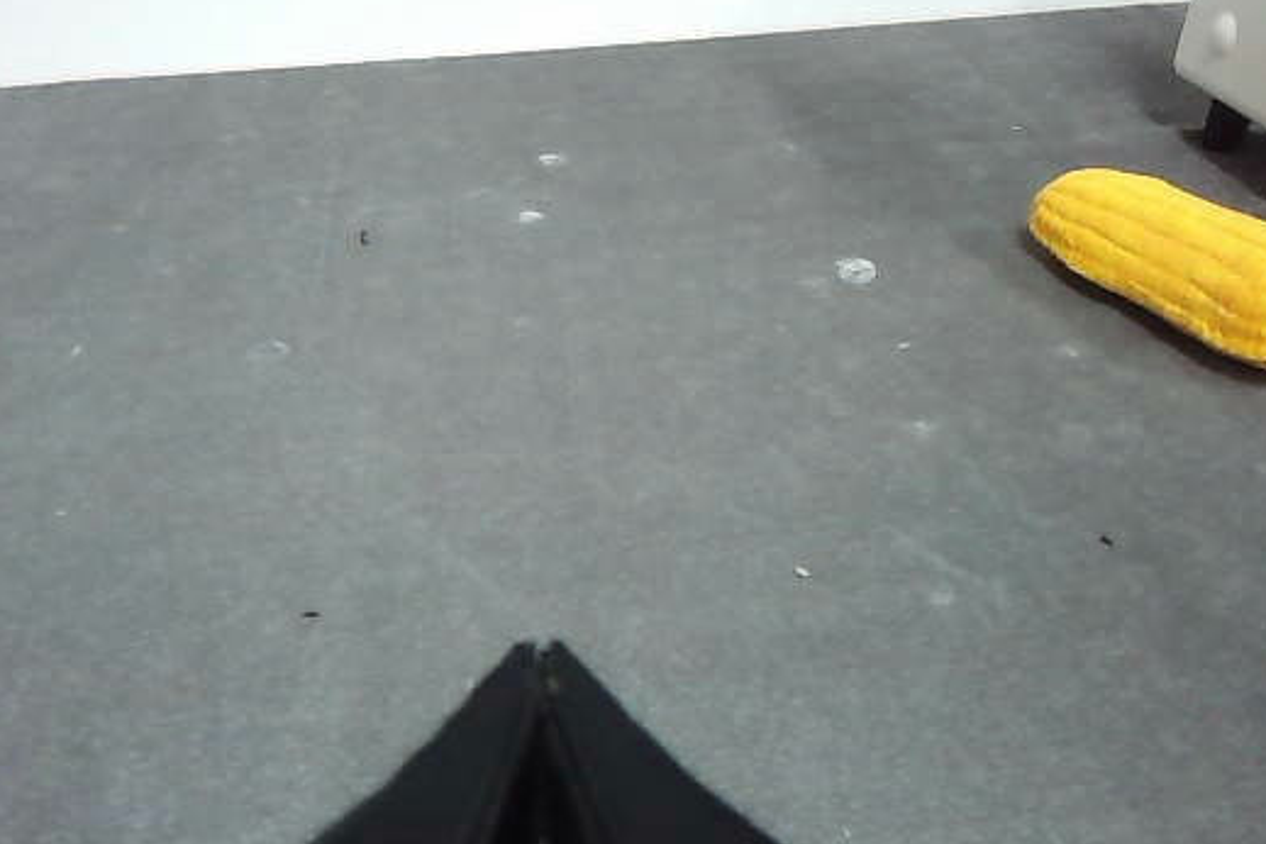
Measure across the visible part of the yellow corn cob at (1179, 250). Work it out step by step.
True size ≈ 4.3 cm
Endpoints: (1156, 314), (1198, 199)
Apparent size = √((1198 − 1156)² + (314 − 199)²) = 122 px
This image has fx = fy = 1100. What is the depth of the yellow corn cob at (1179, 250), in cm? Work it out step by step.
Depth = focal length × true size ÷ apparent size = 1100 × 4.3 ÷ 122 = 38.8 cm
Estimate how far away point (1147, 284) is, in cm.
38.6
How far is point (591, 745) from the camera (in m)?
0.101
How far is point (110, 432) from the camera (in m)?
0.370
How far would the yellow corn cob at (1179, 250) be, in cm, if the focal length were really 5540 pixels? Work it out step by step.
Depth = focal length × true size ÷ apparent size = 5540 × 4.3 ÷ 122 = 195.3 cm
